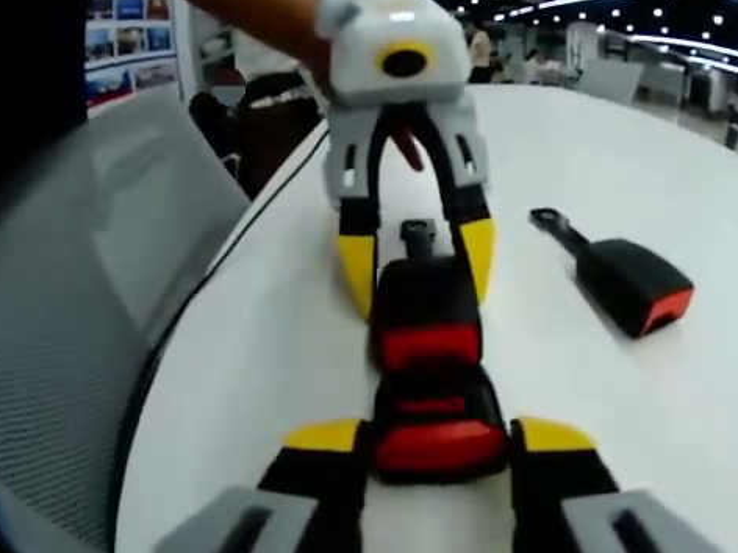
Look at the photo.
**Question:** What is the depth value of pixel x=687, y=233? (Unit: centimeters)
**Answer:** 20.2 centimeters

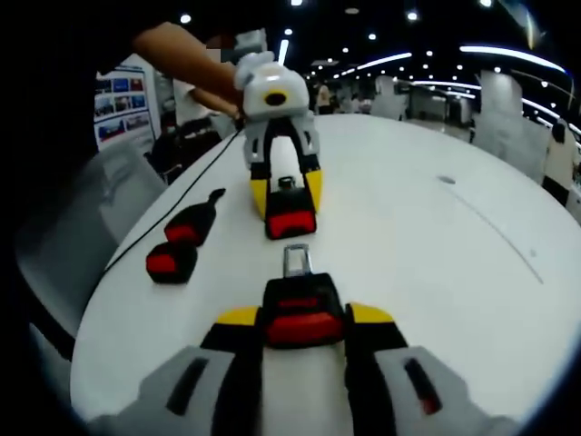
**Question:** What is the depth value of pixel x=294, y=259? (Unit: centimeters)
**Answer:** 17.4 centimeters

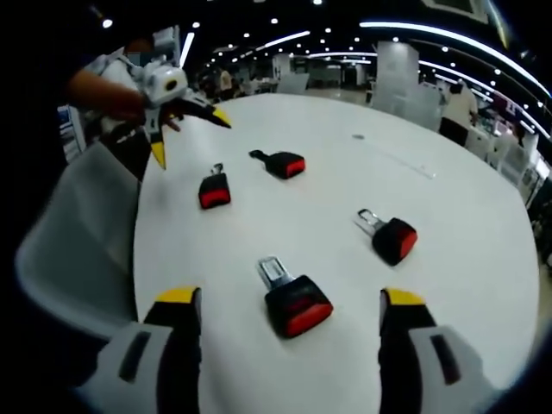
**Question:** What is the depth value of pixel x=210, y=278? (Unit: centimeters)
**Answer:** 18.7 centimeters

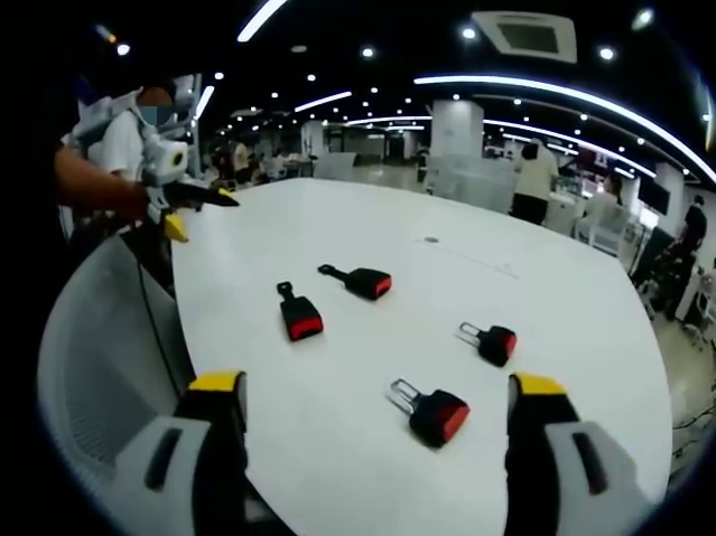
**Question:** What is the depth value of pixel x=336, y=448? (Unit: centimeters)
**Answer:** 17.7 centimeters

